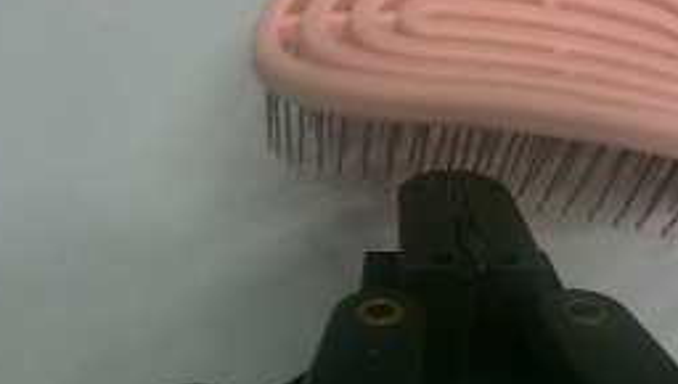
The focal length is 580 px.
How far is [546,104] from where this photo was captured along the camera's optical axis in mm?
89

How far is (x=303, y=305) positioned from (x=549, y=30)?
0.249 feet

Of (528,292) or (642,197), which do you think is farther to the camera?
(642,197)

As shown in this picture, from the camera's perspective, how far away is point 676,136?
10.1cm

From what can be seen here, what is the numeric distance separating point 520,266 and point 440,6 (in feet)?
0.172

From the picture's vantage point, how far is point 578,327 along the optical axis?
0.067 m

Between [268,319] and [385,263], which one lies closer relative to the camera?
[385,263]

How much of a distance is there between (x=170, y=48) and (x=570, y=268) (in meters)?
0.119

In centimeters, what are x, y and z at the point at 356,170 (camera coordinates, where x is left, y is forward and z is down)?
(-0.5, 14.0, -0.5)

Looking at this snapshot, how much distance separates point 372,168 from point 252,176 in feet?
0.098

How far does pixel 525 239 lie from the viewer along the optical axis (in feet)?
0.272

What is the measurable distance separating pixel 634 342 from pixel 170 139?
11.8 cm

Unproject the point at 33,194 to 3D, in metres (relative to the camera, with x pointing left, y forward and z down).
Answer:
(0.072, 0.144, 0.001)

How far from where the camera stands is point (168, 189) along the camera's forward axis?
143 mm

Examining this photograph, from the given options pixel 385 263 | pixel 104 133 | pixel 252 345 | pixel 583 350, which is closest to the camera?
pixel 583 350

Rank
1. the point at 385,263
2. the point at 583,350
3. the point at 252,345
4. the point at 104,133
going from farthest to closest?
1. the point at 104,133
2. the point at 252,345
3. the point at 385,263
4. the point at 583,350

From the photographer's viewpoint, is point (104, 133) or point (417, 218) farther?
point (104, 133)

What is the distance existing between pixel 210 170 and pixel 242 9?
52mm

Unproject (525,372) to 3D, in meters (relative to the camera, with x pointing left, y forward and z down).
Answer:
(-0.024, 0.072, 0.023)

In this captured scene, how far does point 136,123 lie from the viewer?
0.152m

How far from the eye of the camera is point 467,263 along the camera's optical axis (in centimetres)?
8.0

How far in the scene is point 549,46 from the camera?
98 millimetres

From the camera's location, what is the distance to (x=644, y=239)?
128mm
